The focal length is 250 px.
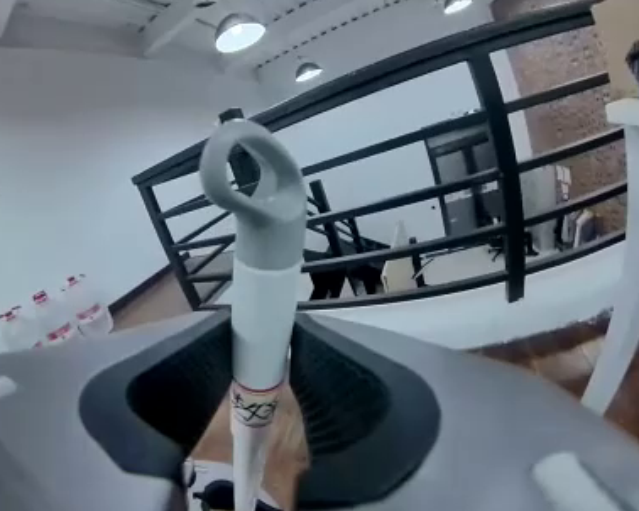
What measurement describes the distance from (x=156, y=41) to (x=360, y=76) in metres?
3.062

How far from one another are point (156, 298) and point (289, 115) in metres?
2.086

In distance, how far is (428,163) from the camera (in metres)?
5.085

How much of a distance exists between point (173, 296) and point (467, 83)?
19.666 ft

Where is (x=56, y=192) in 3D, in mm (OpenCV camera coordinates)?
(-2125, -381, 1372)

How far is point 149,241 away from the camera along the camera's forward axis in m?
2.302

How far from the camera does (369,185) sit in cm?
544.6

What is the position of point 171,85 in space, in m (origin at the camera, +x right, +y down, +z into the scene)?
(-1.896, -2.158, 2.445)

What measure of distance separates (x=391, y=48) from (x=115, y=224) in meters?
5.575

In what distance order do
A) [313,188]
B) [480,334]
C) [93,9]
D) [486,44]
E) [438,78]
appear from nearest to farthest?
[486,44] → [480,334] → [93,9] → [313,188] → [438,78]

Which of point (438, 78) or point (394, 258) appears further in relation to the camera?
point (438, 78)

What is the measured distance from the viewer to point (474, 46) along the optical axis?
1.664 ft

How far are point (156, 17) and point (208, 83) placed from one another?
1.439 meters

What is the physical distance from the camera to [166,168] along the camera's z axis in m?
0.911

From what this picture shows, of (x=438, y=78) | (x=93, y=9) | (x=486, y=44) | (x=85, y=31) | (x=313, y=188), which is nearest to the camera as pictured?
(x=486, y=44)

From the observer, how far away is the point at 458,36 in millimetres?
500

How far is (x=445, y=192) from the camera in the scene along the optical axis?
74.3cm

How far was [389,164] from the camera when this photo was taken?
17.064 ft

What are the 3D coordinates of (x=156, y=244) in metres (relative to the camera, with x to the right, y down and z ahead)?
(-1.709, -0.044, 2.383)

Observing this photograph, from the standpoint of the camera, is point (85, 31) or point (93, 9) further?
point (85, 31)

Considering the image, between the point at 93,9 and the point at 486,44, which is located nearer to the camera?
the point at 486,44

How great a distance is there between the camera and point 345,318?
1130 mm

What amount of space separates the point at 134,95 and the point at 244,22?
1.573m
